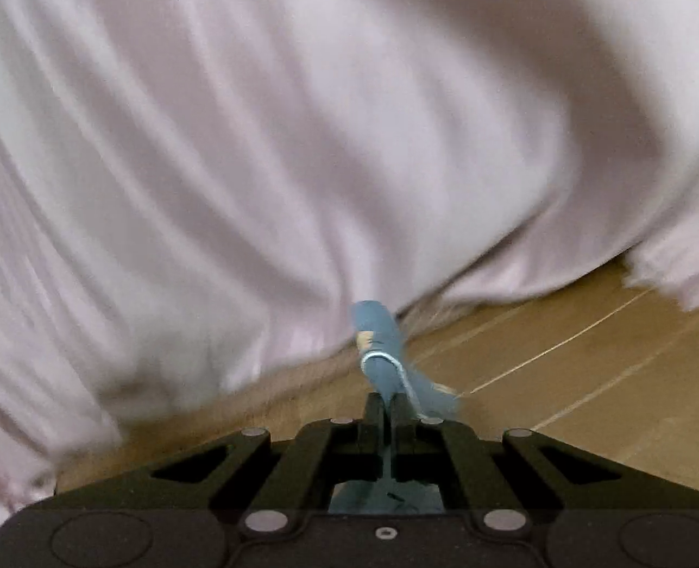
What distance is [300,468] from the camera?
70 mm

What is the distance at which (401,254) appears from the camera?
35.1 cm

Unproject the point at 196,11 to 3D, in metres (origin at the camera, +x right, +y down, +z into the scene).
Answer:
(-0.132, -0.226, 0.264)

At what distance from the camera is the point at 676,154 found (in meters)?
0.191

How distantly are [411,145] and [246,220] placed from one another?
0.509ft

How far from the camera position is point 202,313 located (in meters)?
0.391

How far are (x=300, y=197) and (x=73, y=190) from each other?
0.209 meters

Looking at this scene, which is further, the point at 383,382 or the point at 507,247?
the point at 507,247

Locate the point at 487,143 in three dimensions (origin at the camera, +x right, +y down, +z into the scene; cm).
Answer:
(10.4, -10.9, 28.6)

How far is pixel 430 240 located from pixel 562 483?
28.8 cm

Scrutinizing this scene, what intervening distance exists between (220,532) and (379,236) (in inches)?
12.23

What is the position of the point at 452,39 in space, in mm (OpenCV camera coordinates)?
(71, -181, 252)

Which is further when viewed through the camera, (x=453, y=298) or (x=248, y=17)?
(x=453, y=298)

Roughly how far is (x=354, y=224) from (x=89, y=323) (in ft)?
0.920

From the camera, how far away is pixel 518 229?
12.95 inches

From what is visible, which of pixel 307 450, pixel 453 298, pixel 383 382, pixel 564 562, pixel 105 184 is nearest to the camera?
pixel 564 562

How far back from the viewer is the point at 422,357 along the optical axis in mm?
379

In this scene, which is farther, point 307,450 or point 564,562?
point 307,450

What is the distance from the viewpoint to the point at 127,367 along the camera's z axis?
37.2 centimetres

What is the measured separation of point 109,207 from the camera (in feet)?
1.016

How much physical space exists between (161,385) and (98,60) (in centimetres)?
33.9

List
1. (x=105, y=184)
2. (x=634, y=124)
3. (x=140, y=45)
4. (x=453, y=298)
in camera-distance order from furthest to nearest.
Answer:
(x=453, y=298), (x=105, y=184), (x=140, y=45), (x=634, y=124)

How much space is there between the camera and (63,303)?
13.33 inches
